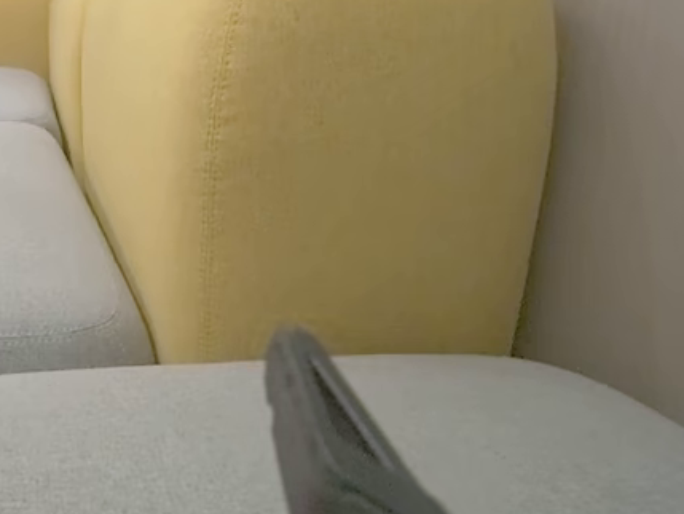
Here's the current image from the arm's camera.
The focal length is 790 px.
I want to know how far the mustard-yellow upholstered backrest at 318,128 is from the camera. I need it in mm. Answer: 602
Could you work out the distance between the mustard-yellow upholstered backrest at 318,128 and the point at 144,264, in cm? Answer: 24.5
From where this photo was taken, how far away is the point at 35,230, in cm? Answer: 84.2
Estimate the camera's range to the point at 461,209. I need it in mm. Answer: 659
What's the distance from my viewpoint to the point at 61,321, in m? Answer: 0.674
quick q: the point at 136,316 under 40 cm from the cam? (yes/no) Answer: no
